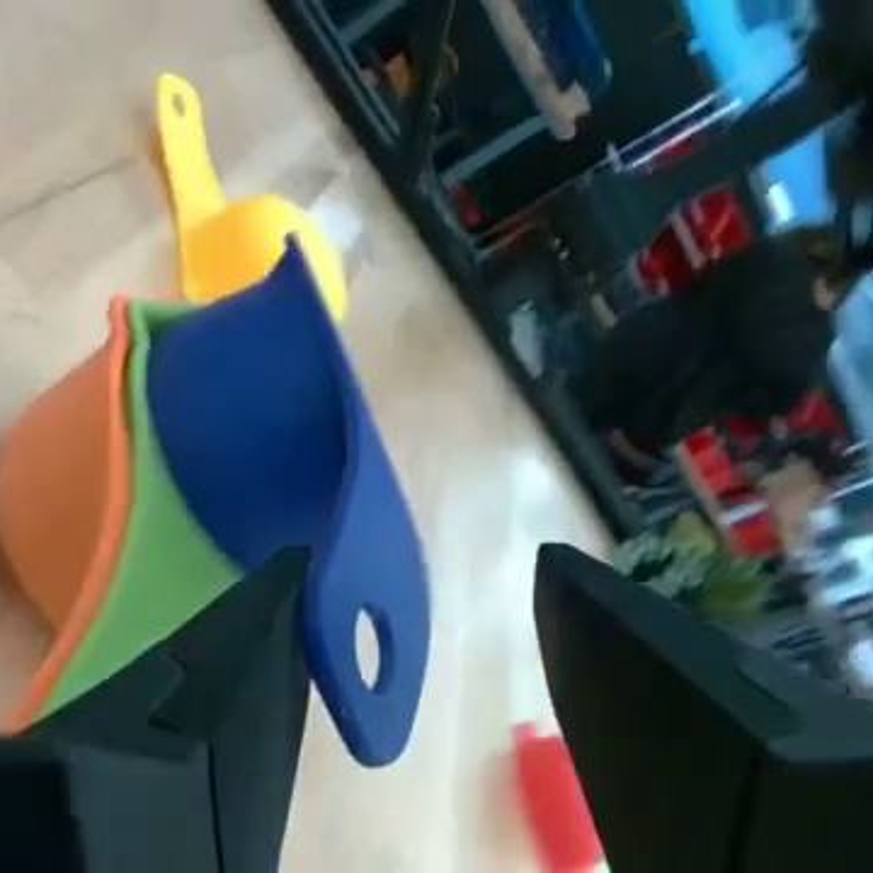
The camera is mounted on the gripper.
Horizontally speaking, is the yellow handle right of the tool tip?
1) No
2) Yes
1)

